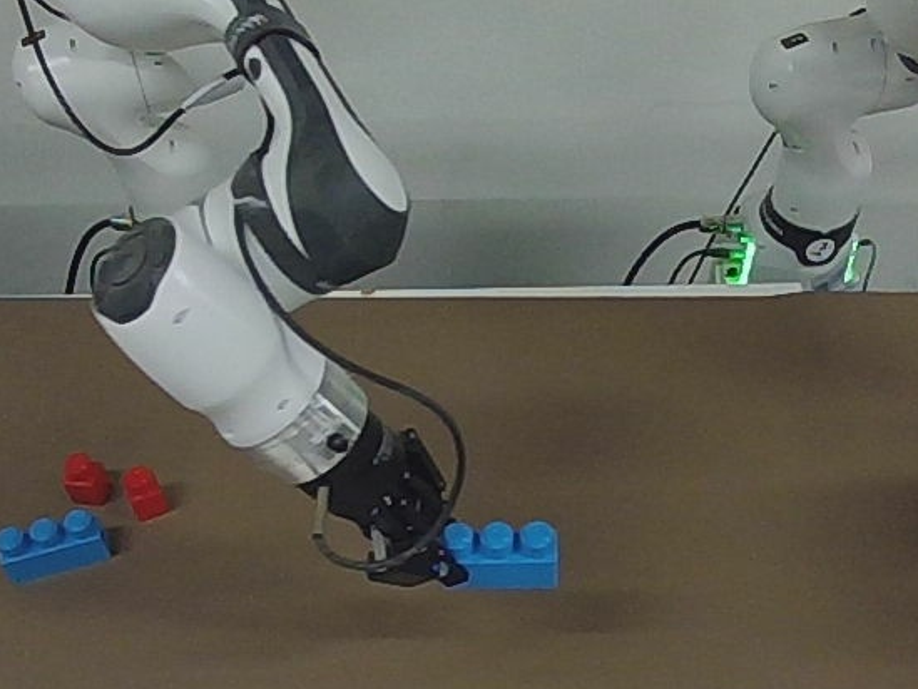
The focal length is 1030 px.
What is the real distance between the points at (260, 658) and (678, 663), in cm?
39.3
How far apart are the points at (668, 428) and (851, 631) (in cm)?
29.4
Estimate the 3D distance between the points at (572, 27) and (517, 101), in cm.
16.1
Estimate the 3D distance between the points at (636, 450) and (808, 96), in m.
0.429
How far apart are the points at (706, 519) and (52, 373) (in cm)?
74.4
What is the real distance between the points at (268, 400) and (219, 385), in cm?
3.3
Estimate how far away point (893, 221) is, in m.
1.995
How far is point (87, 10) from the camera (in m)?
0.698
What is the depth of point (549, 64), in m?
1.688
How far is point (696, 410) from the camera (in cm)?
114.4
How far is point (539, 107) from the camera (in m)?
1.758
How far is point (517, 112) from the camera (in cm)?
176.6
